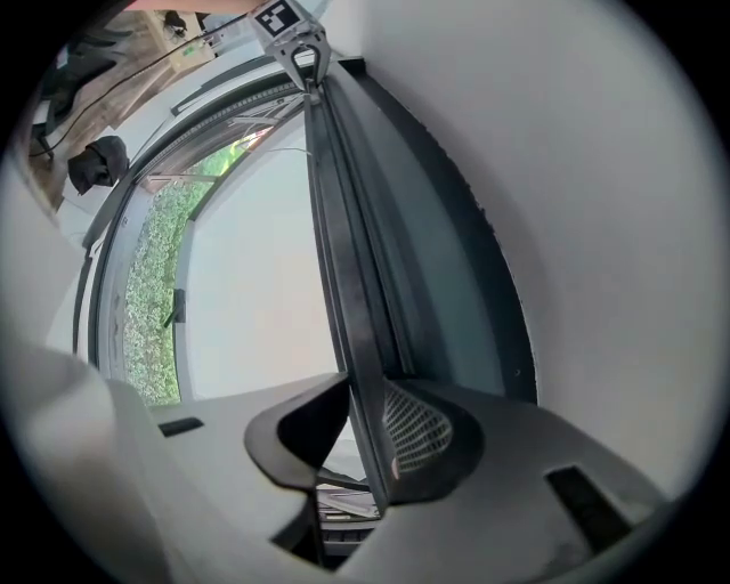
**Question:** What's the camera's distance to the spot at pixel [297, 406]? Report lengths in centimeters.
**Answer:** About 6.1 cm.

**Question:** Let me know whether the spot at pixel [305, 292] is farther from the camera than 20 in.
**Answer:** No.

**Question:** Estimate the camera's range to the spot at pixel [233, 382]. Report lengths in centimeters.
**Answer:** About 32.3 cm.

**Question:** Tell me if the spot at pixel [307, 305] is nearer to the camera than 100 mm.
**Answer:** No.

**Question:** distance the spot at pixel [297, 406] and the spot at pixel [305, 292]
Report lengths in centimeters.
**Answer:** About 23.9 cm.

